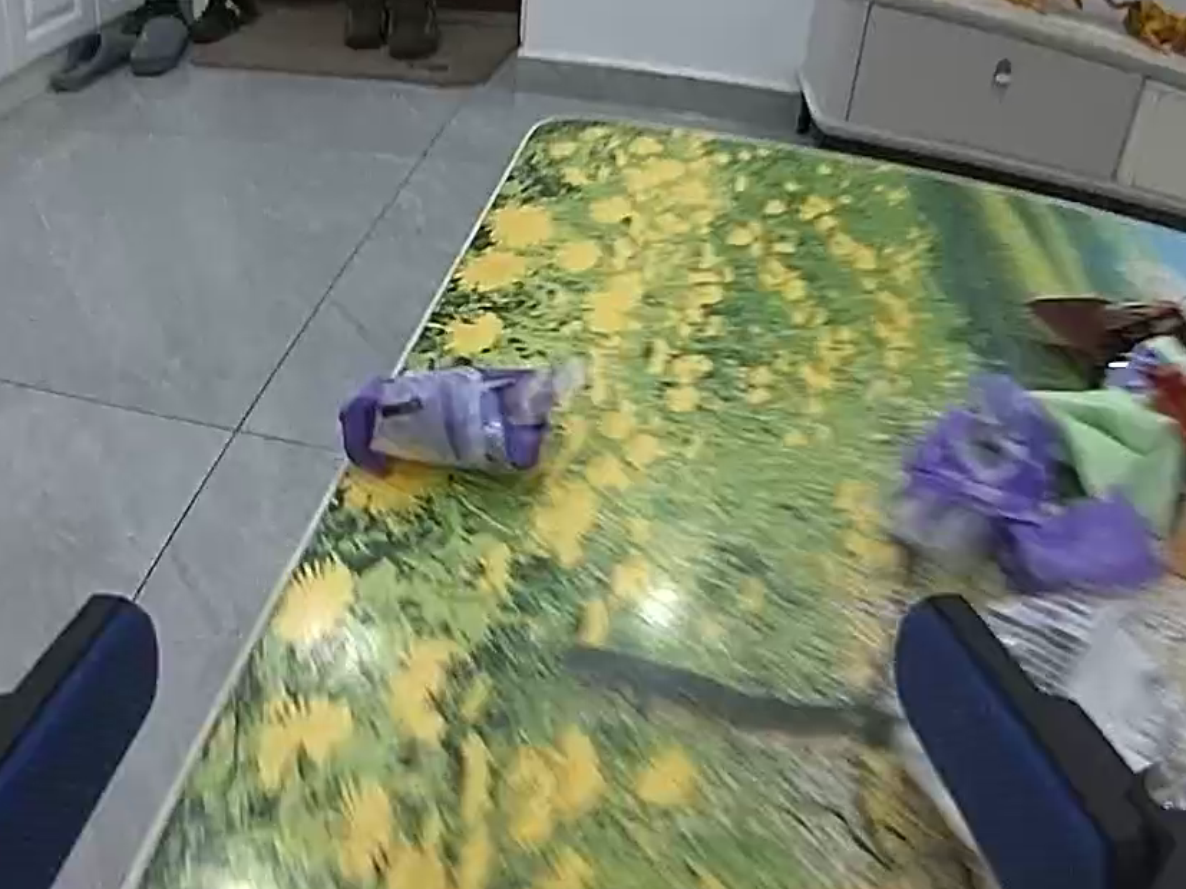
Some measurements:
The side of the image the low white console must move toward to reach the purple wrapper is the left.
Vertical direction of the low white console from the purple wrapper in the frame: up
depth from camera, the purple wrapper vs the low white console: closer
